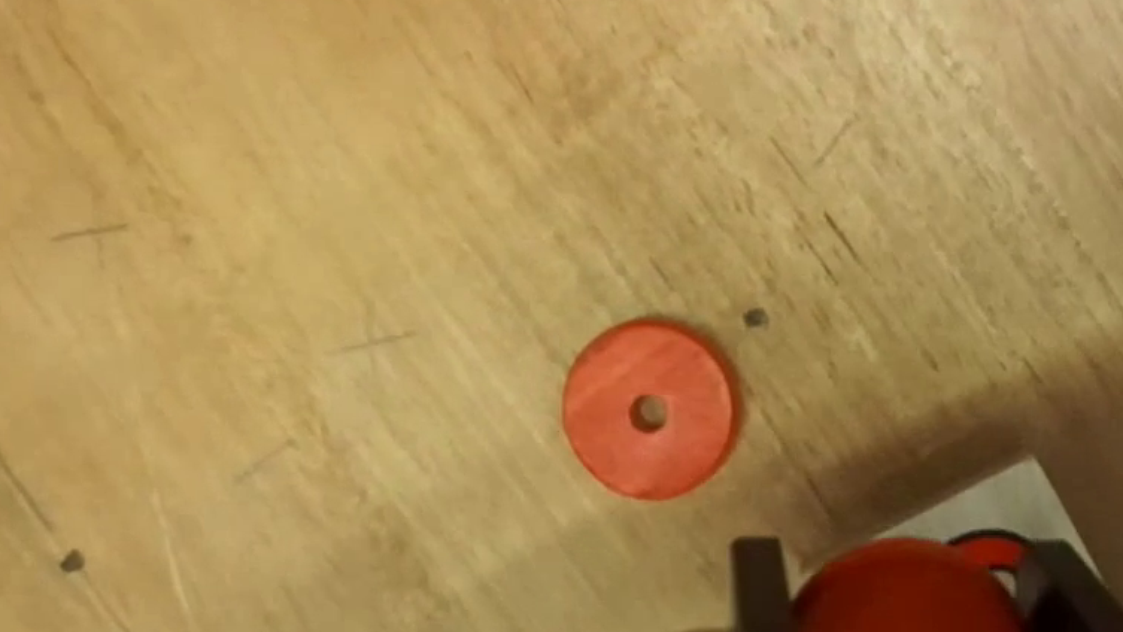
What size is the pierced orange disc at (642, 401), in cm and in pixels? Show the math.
Physical size: about 3.6 cm
Edges: (587, 346), (713, 472)
Apparent size = sqrt((713 - 587)^2 + (472 - 346)^2) = 178 px
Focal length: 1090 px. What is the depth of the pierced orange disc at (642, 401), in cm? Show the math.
Distance from the camera = focal length * physical size / apparent size = 1090 * 3.6 / 178 = 22.0 cm
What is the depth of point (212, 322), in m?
0.242
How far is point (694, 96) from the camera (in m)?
0.222
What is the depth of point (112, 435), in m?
0.250
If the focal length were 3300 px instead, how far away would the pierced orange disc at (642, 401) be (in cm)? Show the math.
Distance from the camera = focal length * physical size / apparent size = 3300 * 3.6 / 178 = 66.7 cm
